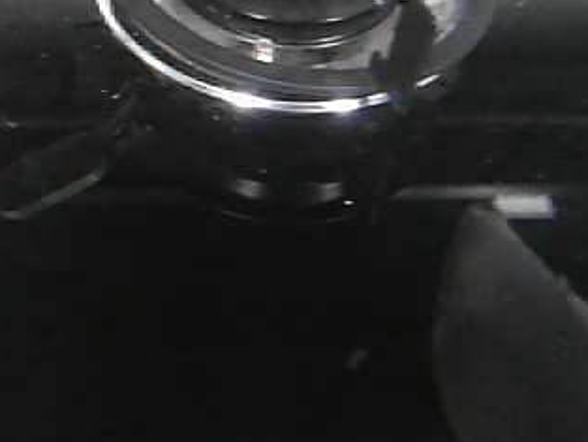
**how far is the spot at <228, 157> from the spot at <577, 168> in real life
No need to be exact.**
137 millimeters.

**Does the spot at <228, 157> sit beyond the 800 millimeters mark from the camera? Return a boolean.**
False

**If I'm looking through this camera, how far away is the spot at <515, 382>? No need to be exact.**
96 millimeters.

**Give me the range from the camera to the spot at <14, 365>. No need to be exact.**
294 millimeters.

